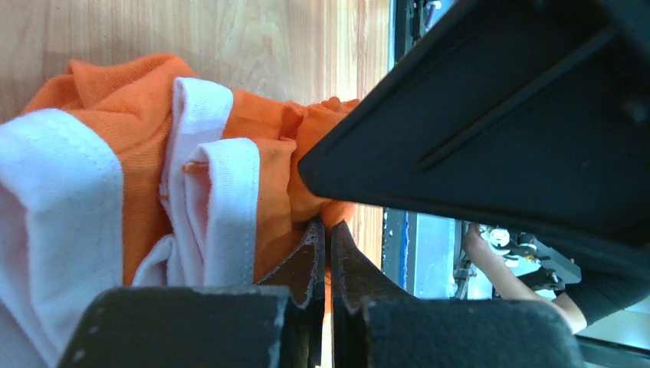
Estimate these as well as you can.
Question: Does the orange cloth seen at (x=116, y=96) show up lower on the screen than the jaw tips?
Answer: no

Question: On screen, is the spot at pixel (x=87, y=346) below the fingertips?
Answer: yes

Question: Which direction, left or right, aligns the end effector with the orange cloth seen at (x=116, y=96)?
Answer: left

